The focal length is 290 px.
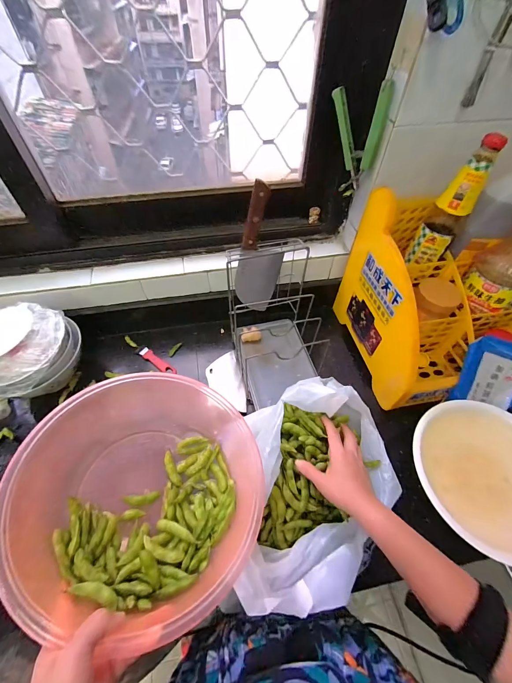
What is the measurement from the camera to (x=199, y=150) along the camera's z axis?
658 mm

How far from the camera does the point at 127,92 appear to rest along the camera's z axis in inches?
22.55

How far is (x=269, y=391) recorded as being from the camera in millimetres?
631

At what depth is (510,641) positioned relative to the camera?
257mm

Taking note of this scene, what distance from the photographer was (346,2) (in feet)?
1.428

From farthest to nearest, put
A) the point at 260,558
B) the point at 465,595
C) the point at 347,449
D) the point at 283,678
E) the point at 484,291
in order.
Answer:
the point at 484,291 → the point at 347,449 → the point at 260,558 → the point at 465,595 → the point at 283,678

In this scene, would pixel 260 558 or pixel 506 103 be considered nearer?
pixel 260 558

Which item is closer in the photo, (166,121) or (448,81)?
(448,81)

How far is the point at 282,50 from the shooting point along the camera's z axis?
0.554 m

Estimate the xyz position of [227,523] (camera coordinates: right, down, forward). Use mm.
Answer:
(-35, 227, 360)

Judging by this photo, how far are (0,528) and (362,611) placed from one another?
1.276 metres

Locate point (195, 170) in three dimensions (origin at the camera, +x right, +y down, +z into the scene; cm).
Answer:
(-14.3, -40.3, 68.0)

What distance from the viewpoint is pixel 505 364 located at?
55.4 cm

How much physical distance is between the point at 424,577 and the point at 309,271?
60.4cm

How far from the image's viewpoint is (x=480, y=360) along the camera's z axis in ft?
1.824

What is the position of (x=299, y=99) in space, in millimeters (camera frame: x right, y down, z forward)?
(92, -511, 609)

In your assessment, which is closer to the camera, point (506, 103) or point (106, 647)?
point (106, 647)

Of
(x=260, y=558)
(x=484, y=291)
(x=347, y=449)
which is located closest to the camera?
(x=260, y=558)

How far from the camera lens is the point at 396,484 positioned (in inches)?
18.23

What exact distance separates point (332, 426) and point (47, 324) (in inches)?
22.35

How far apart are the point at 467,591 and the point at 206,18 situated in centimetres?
90.9

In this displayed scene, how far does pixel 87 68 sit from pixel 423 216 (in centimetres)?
70.3

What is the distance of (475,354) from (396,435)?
0.724ft
